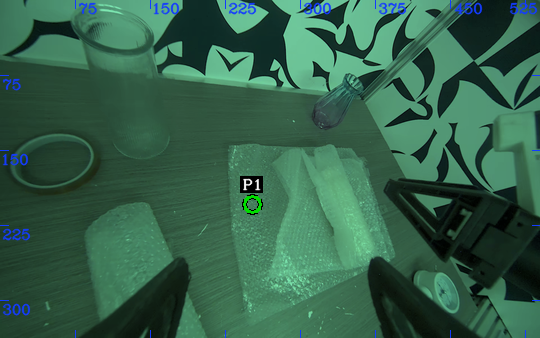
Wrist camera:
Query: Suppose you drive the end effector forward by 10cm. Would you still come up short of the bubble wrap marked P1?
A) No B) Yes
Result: B
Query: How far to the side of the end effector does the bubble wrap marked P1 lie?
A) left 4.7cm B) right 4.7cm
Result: A
